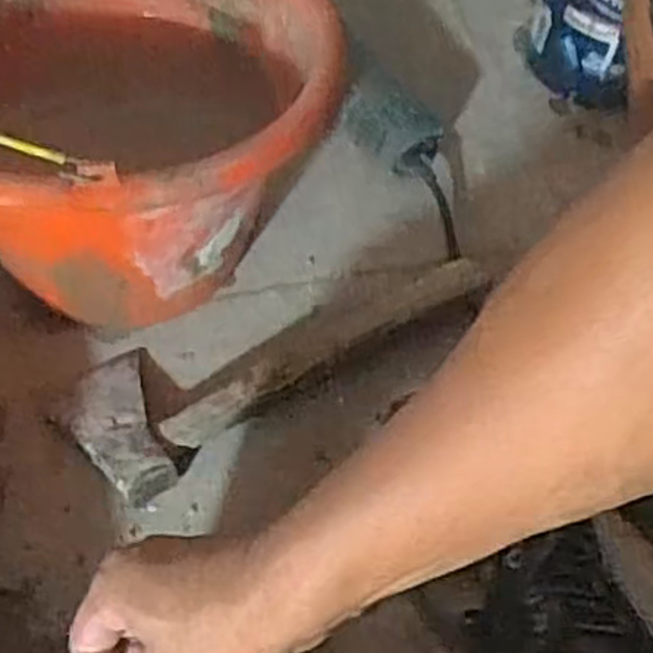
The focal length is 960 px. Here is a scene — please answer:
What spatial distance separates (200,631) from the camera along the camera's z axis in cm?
40.6

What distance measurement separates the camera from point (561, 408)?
33.8 cm

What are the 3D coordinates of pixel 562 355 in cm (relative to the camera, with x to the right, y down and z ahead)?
(8.0, 1.0, 33.4)

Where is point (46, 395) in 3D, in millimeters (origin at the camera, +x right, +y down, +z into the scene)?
(-192, 47, 652)

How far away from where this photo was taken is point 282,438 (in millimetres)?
639

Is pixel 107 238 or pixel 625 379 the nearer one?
pixel 625 379

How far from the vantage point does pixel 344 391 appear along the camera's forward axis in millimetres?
652

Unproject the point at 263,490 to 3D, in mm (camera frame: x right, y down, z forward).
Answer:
(-41, 108, 630)

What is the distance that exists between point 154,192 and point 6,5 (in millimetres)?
253

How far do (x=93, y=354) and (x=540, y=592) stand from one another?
1.126 ft

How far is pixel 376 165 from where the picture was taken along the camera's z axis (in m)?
0.785

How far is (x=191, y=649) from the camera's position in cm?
40.7

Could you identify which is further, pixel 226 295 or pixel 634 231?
pixel 226 295

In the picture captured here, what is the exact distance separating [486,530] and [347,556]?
0.180 feet

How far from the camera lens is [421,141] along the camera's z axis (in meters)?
0.793

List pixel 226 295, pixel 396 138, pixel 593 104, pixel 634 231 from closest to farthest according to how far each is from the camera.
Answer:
pixel 634 231
pixel 226 295
pixel 396 138
pixel 593 104

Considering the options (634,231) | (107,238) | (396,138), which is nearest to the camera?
(634,231)

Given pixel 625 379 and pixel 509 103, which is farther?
pixel 509 103

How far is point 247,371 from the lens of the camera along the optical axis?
2.110ft

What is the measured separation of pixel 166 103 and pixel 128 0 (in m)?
0.079

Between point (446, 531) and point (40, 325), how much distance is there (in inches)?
15.93

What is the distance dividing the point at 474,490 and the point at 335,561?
63mm

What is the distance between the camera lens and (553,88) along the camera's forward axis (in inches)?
34.77
